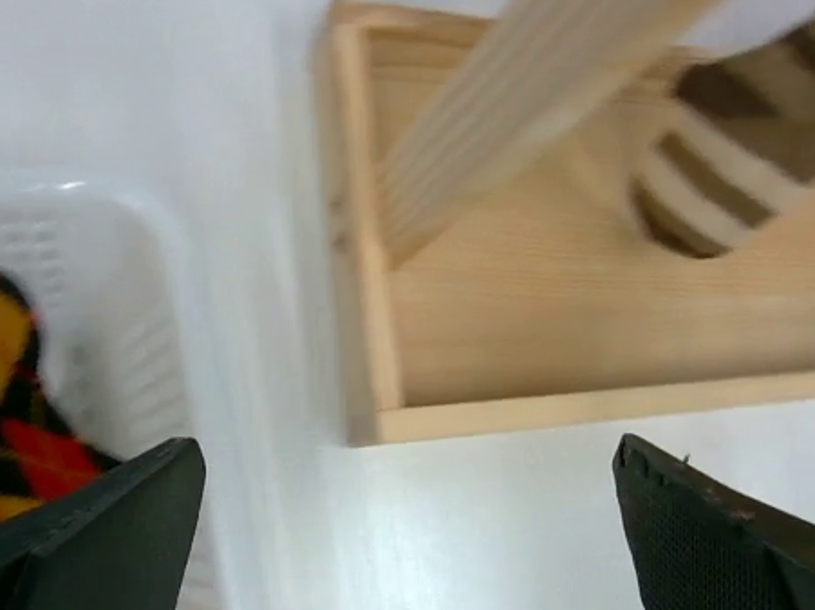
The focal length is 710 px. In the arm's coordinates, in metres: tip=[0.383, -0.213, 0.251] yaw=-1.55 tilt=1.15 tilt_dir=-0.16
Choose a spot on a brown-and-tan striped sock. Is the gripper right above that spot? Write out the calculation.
Brown-and-tan striped sock: pixel (777, 114)
Spot straight below the gripper: (238, 502)
Gap right in the picture ≈ 0.200 m
Gap up in the picture ≈ 0.163 m
Picture right, in the arm's axes = (cos(yaw), sin(yaw)) = (cos(-1.55), sin(-1.55)) = (0.021, -1.000)
Picture up, in the arm's axes = (-sin(yaw), cos(yaw)) = (1.000, 0.021)
Move = gap right × picture right + gap up × picture up = 0.200 × (0.021, -1.000) + 0.163 × (1.000, 0.021) = (0.167, -0.197) m
New position = tip + move = (0.383, -0.213) + (0.167, -0.197) = (0.550, -0.410) m
Length of the move = √(0.167² + (-0.197)²) = 0.258 m
Lined up (within 0.02 m)? 0.258 ≥ 0.02, so no
